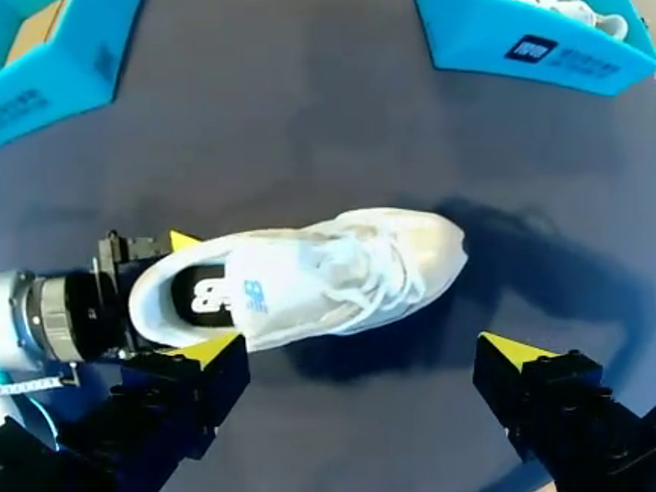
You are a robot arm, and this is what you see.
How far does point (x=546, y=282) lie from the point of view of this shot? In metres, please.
0.328
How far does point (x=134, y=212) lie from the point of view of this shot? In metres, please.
0.305
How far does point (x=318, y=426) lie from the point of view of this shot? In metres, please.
0.308
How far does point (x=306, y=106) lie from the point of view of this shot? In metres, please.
0.319
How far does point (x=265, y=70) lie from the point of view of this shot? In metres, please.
0.318
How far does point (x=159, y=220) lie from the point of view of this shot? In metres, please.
0.307
